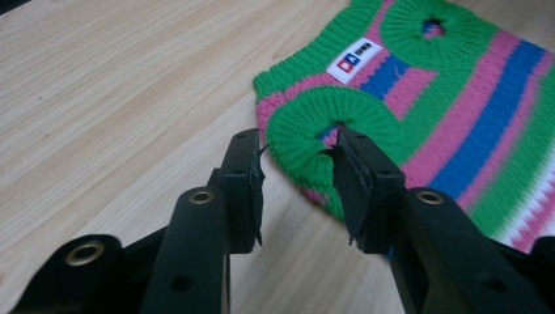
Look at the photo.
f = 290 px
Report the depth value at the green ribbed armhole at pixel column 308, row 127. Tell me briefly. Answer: The depth is 150 mm.
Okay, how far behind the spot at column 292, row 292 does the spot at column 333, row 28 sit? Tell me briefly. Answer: It's 73 mm deeper.
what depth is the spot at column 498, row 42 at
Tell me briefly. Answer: Its depth is about 176 mm.
